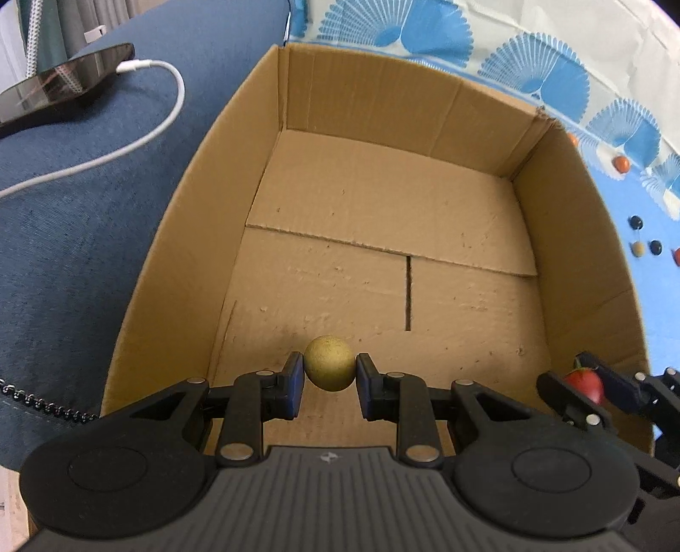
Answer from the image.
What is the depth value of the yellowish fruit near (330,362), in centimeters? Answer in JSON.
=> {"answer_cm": 13.2}
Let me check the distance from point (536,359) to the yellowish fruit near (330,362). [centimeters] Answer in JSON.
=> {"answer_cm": 19.4}
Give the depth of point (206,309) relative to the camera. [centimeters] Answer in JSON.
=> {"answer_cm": 18.1}
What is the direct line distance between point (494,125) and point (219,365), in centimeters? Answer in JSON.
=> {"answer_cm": 31.8}
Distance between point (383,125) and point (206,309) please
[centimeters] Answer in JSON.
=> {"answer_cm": 23.6}
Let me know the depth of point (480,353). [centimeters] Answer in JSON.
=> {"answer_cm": 22.0}
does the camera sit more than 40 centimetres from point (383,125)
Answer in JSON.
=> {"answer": false}
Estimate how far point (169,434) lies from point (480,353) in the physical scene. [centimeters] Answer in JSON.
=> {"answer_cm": 22.0}
